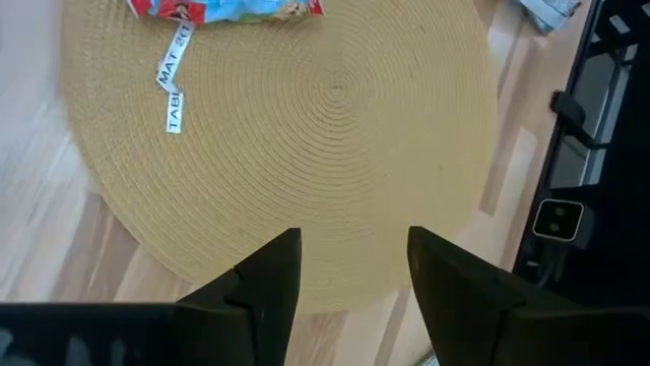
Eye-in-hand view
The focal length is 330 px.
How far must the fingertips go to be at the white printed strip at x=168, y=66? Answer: It measures 19.4cm.
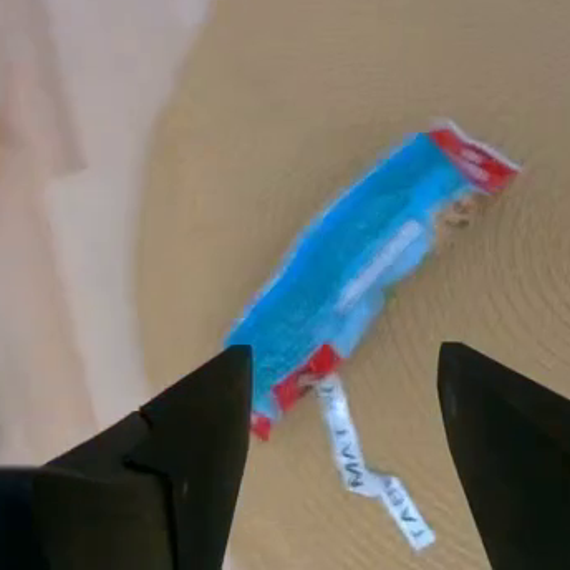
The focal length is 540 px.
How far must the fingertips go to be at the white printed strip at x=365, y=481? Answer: It measures 11.3cm.
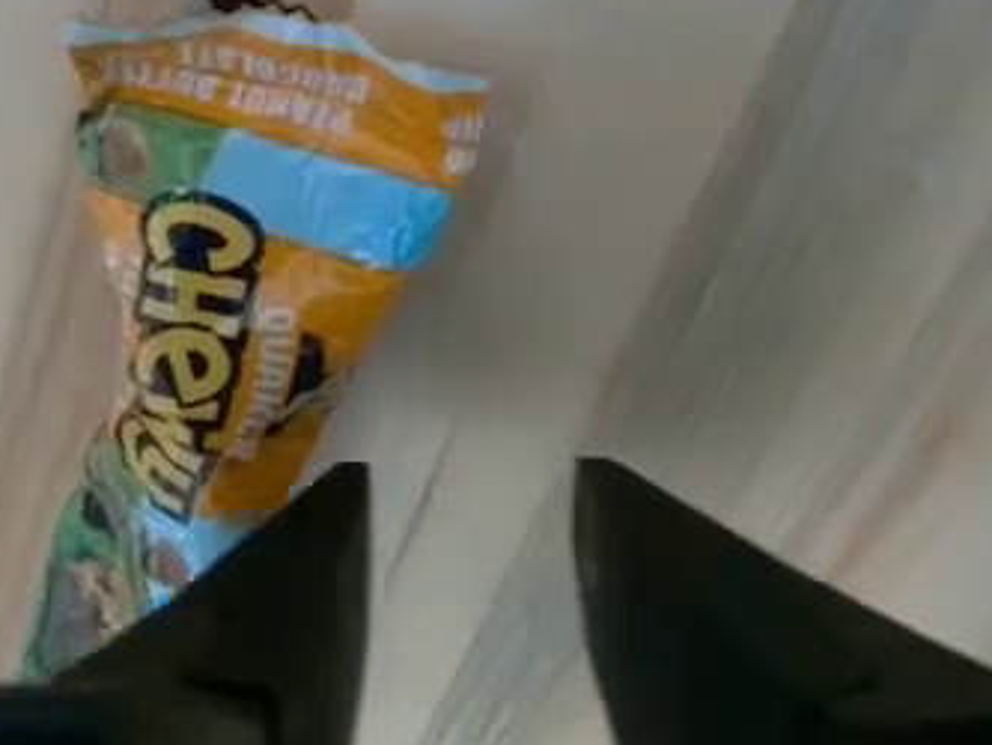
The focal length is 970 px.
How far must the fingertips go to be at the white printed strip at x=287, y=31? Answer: It measures 5.6cm.
